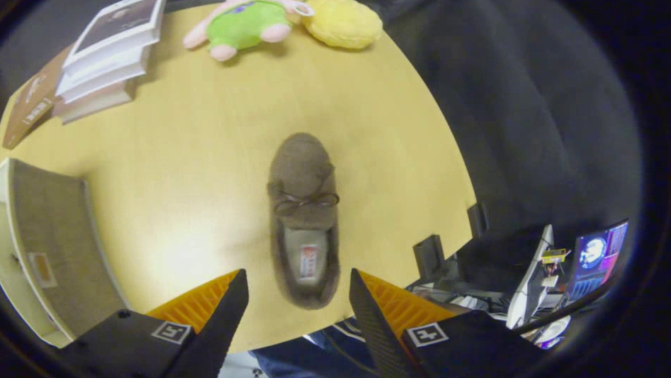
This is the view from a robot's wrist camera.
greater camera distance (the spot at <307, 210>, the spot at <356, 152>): spot at <356, 152>
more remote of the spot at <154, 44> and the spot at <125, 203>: spot at <154, 44>
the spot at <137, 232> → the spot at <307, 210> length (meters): 0.24
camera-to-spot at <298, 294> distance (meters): 0.22
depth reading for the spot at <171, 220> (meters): 0.25
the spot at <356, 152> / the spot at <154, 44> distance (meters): 0.49
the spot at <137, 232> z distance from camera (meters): 0.22
